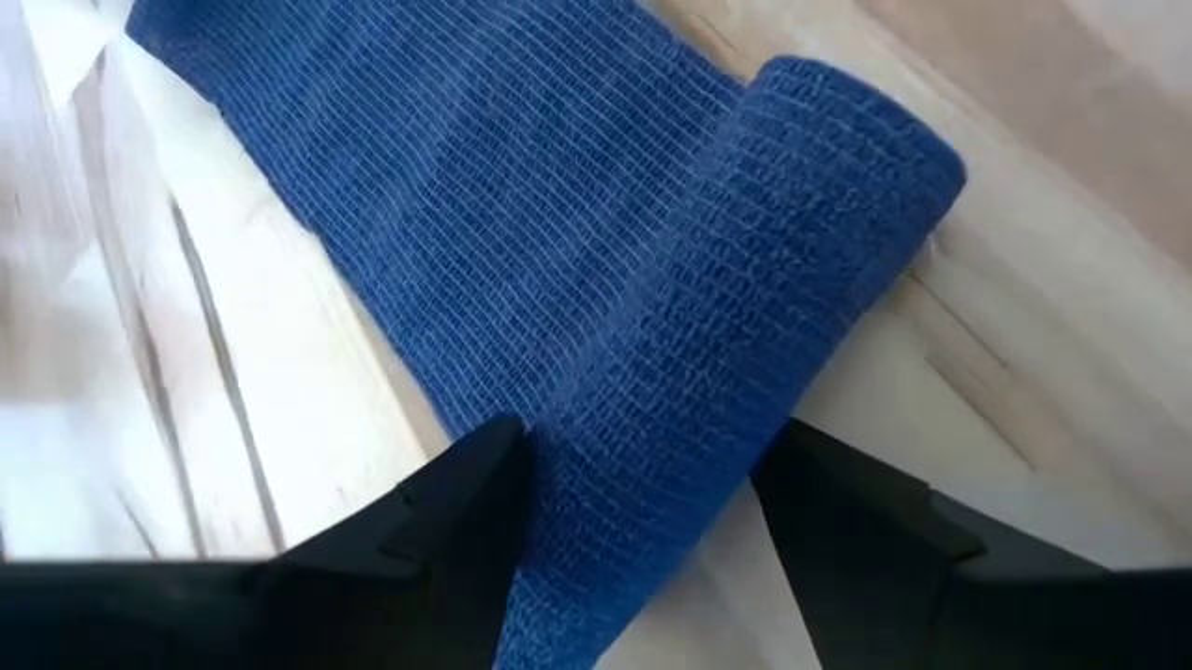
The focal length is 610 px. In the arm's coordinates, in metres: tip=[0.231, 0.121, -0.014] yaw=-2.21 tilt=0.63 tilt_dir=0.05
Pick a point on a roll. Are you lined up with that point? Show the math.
Roll: pixel (747, 354)
Where the gripper would land if lowered vertically: (651, 433)
Error right in the picture ≈ 0.022 m
Error up in the picture ≈ 0.013 m
Picture right, in the arm's axes = (cos(yaw), sin(yaw)) = (cos(-2.21), sin(-2.21)) = (-0.597, -0.803)
Picture up, in the arm's axes = (-sin(yaw), cos(yaw)) = (0.803, -0.597)
Move = error right * picture right + error up * picture up = 0.022 * (-0.597, -0.803) + 0.013 * (0.803, -0.597) = (-0.003, -0.025) m
New position = tip + move = (0.231, 0.121) + (-0.003, -0.025) = (0.228, 0.096) m
Distance to move = sqrt((-0.003)^2 + (-0.025)^2) = 0.025 m
Lined up (within 0.02 m)? 0.025 >= 0.02, so no
